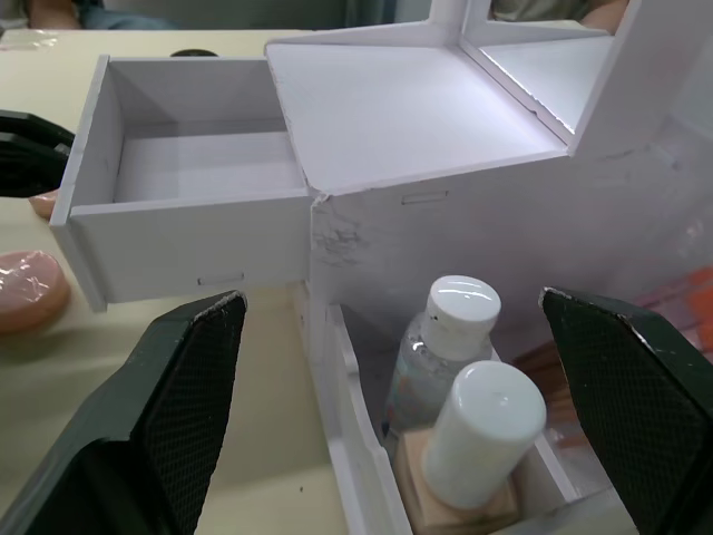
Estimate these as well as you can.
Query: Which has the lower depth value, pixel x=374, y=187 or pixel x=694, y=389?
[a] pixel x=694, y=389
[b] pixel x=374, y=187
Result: [a] pixel x=694, y=389
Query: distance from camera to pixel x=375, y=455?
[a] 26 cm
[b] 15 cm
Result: [b] 15 cm
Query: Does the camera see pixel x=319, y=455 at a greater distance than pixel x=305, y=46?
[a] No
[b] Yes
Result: [a] No
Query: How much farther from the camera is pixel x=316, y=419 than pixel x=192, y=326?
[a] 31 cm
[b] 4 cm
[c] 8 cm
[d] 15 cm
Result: [d] 15 cm
